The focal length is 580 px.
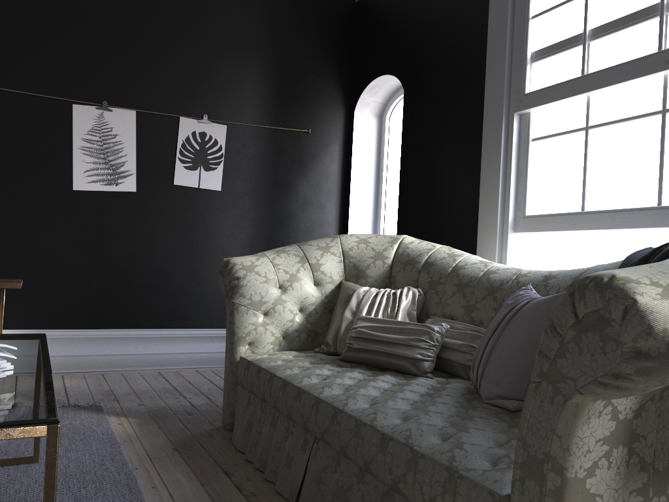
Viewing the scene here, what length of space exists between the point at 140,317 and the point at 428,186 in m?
2.53

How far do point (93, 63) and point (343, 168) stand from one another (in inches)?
91.3

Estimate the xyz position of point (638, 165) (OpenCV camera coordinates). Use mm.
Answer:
(1492, -475, 2841)

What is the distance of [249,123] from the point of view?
5.11 metres

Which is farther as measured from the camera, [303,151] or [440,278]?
[303,151]

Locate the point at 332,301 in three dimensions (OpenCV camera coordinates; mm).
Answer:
(-13, 228, 3385)

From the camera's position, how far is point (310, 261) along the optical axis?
3.39m

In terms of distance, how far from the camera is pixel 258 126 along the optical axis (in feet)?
16.9

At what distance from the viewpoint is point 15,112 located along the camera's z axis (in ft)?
14.0

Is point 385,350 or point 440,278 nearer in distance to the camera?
point 385,350

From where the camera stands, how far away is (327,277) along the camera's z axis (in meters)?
3.39

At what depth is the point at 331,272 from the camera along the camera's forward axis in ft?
11.2

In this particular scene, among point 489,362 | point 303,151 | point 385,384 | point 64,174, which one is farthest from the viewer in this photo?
point 303,151

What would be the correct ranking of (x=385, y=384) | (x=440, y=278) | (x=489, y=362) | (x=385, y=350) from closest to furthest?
(x=489, y=362) < (x=385, y=384) < (x=385, y=350) < (x=440, y=278)

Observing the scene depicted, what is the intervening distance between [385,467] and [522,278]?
1.35m

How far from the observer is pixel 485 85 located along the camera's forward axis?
3692 millimetres

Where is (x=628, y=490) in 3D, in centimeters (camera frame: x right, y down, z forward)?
(63, 49, 124)

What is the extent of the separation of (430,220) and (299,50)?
2.16 m

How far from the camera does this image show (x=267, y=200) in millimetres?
5206

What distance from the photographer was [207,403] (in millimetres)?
3716

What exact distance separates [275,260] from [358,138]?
8.28 ft

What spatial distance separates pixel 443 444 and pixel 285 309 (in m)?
1.74

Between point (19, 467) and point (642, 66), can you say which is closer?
point (19, 467)
